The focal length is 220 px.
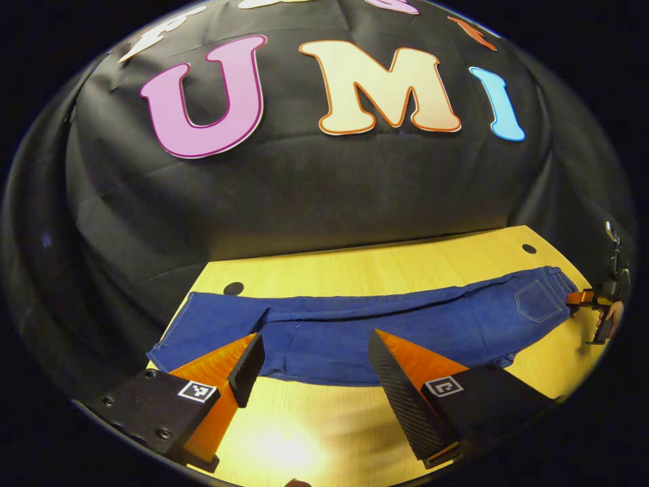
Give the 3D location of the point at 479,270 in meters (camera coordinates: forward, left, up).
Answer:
(0.429, -0.381, -0.073)

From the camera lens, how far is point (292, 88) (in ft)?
0.979

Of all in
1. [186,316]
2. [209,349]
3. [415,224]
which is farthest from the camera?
[415,224]

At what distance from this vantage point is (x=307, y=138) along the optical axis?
36.9 cm

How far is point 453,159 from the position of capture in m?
0.417

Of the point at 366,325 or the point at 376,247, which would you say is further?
the point at 376,247

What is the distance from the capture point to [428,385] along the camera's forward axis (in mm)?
67

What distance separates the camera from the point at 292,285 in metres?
0.478

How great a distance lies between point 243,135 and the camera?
348mm

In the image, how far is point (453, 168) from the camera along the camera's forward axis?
1.418 feet

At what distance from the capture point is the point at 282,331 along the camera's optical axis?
360 mm

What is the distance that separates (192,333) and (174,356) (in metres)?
0.075

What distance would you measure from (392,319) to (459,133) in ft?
1.605

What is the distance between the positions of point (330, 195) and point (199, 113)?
347 mm

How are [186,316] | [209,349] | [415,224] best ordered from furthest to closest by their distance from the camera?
[415,224]
[186,316]
[209,349]

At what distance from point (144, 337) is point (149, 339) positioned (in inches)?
0.83

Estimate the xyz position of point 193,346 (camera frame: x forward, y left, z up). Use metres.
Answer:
(0.327, 0.259, -0.233)

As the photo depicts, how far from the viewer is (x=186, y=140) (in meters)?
0.335

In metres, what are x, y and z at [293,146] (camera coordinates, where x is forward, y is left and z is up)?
(0.378, 0.057, 0.213)

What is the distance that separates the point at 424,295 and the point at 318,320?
21.3cm

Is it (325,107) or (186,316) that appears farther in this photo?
(186,316)

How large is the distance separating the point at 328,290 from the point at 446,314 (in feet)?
0.812
